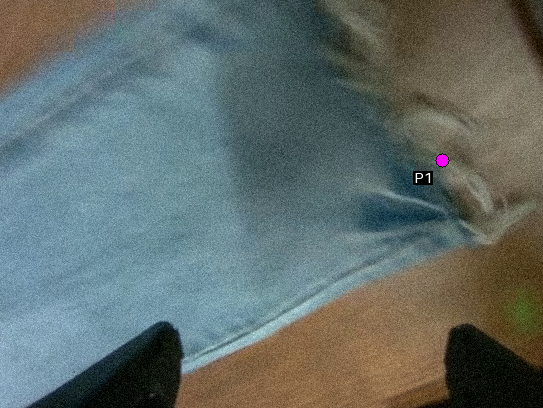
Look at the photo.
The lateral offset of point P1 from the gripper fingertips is 4.5 cm right.
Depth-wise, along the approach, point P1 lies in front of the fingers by 6.5 cm.
